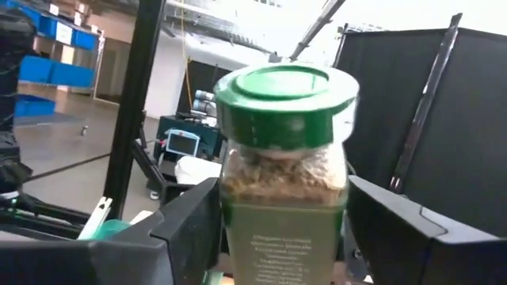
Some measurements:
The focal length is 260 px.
With depth held fixed, what translation aligns the gripper with the lid at pixel (279, 119)? No need to be exact. Use a full sentence. Answer: Before approaching the lid at pixel (279, 119), the arm must first move 0 cm to the left and 4 cm up.
